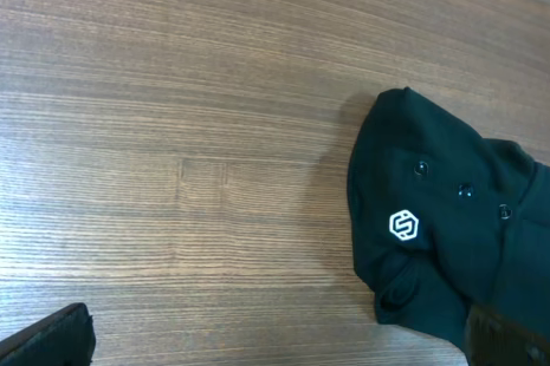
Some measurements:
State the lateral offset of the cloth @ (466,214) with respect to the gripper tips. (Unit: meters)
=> Approximately 0.149m right.
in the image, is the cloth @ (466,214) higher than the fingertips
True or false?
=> True.
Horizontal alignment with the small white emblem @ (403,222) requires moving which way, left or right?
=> For the small white emblem @ (403,222), it's right.
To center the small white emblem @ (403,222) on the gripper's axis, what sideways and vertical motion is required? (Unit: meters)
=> Move the gripper 0.098m right and 0.089m down.
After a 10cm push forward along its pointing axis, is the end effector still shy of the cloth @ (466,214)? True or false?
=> True
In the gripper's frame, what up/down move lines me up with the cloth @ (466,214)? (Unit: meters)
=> The gripper should go 0.083m down.
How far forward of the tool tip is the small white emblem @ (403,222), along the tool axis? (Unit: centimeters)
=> Looks like 19.4cm.
